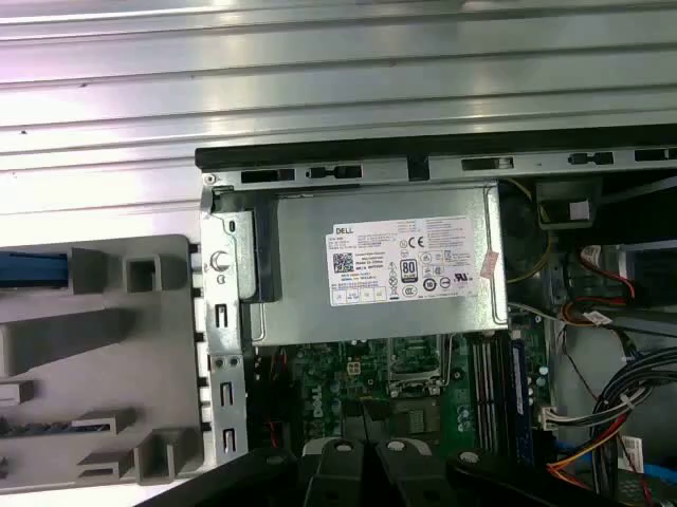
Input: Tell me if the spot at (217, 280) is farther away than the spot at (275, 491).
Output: Yes.
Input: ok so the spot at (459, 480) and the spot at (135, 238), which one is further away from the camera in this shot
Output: The spot at (135, 238).
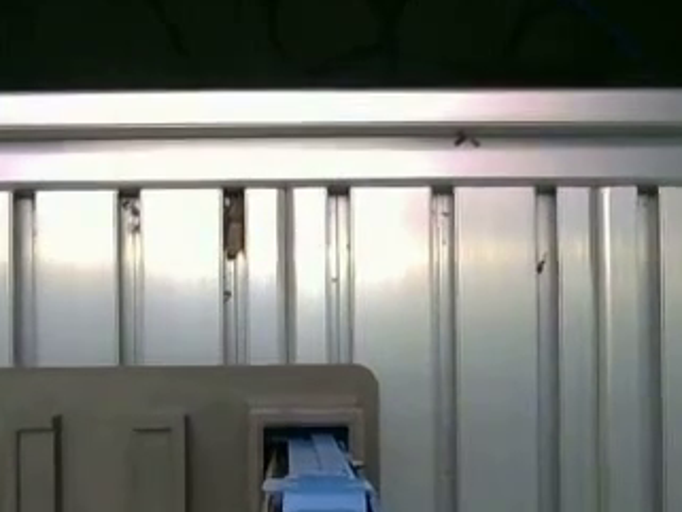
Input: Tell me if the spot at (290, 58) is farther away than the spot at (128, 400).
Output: Yes.
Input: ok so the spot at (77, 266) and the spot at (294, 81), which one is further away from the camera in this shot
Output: The spot at (294, 81).
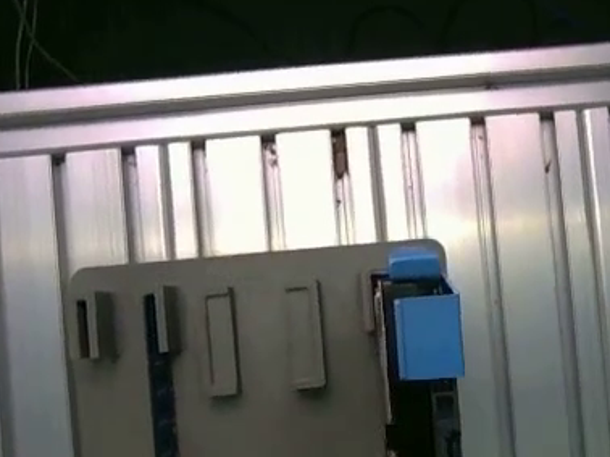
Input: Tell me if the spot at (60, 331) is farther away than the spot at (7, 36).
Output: No.
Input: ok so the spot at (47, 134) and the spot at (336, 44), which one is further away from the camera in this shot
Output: The spot at (336, 44).
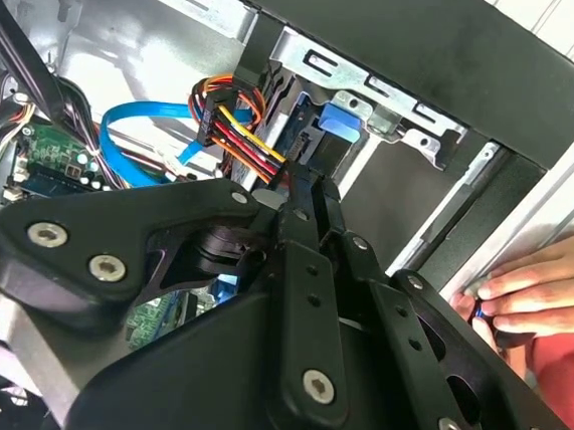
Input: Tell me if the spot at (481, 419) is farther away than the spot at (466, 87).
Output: No.
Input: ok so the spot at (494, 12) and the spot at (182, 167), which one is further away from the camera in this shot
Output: The spot at (182, 167).
